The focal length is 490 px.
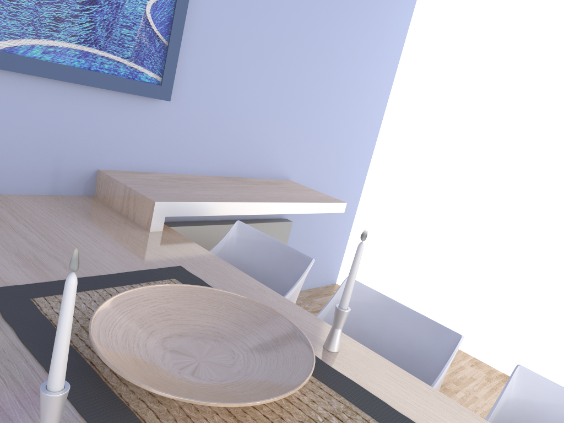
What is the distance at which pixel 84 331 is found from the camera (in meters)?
1.12

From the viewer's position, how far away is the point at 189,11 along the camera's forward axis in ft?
7.28

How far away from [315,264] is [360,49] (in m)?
1.55

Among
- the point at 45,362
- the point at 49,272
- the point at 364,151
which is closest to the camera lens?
the point at 45,362

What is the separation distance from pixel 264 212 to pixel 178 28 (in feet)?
2.98

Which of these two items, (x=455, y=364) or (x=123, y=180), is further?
(x=455, y=364)

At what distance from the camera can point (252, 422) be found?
953mm

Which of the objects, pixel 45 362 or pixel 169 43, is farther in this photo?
pixel 169 43

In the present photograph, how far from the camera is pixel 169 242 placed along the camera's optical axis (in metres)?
1.83

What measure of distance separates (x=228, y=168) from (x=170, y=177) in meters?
0.44

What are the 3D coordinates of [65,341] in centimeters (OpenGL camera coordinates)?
(-31, -19, -71)

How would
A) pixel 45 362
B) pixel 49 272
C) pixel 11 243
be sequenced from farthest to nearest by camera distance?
pixel 11 243
pixel 49 272
pixel 45 362

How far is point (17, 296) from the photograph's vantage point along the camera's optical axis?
3.92ft

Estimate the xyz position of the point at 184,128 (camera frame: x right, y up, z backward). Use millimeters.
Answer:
(-482, 409, -2408)

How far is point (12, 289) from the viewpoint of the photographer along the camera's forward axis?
1217mm

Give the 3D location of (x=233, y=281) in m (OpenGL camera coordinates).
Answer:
(-0.16, -0.23, -1.61)

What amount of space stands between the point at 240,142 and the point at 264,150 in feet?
0.64

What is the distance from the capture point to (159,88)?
2.16 metres

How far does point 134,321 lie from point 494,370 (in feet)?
8.94

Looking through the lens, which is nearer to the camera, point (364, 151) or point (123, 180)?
point (123, 180)

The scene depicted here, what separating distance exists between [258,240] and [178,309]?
843mm

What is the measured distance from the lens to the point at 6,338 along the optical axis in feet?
3.37

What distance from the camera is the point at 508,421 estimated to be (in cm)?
134
